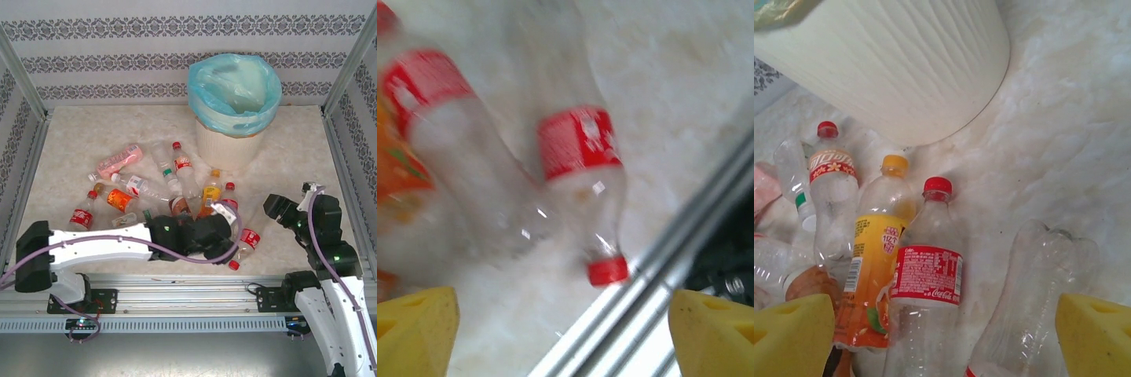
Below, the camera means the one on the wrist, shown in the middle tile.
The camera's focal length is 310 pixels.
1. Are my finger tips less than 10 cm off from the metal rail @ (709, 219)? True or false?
False.
